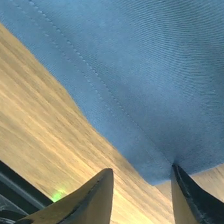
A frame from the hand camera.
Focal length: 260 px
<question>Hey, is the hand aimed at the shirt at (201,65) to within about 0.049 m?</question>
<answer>no</answer>
